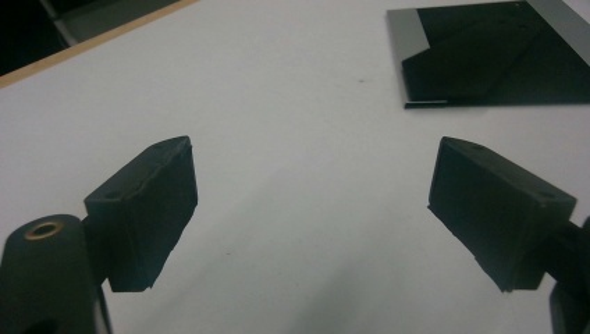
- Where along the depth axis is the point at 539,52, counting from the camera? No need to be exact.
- 0.24 m
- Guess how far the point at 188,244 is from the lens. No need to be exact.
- 0.16 m
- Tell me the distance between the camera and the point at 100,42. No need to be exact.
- 0.36 m
